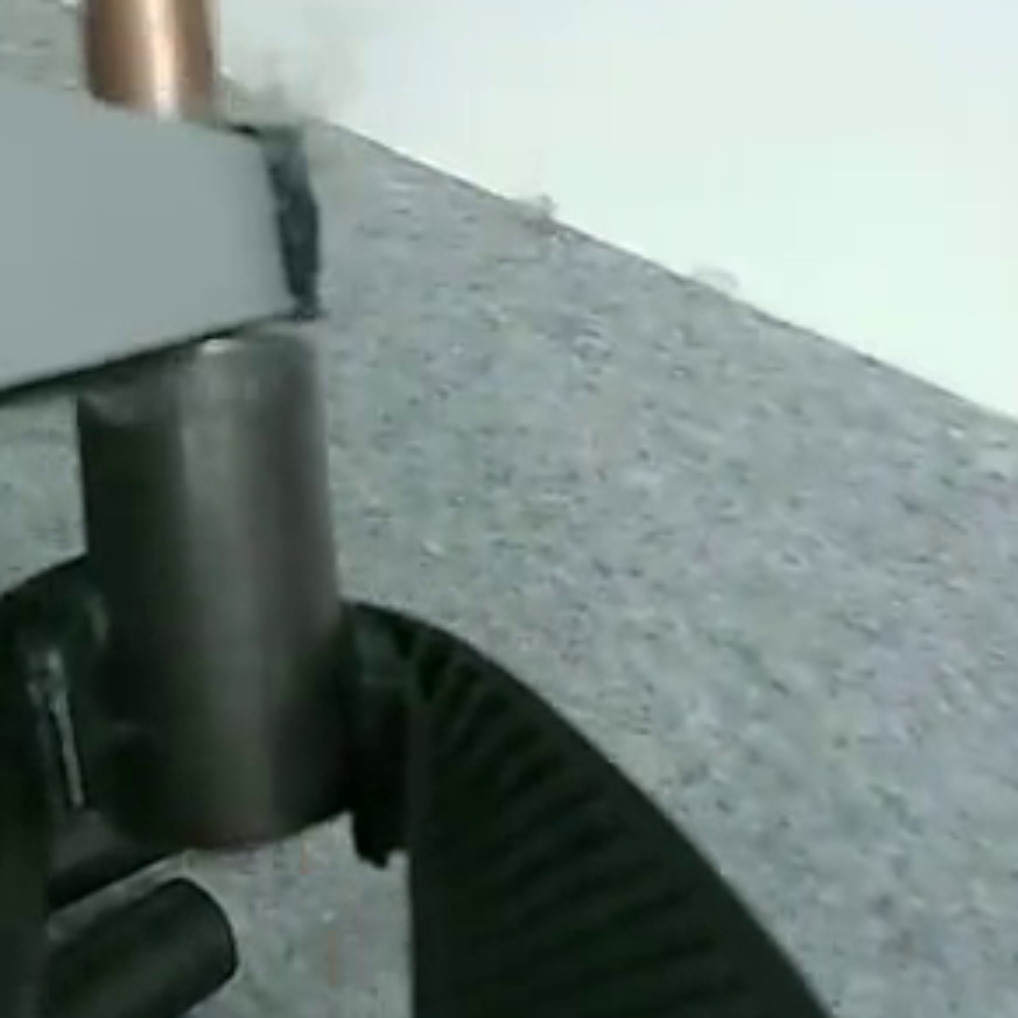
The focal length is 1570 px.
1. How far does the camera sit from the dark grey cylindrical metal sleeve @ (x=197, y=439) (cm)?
10.7 centimeters
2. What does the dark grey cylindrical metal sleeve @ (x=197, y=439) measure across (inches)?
0.7 inches
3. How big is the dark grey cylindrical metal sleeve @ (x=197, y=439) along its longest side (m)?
0.034 meters
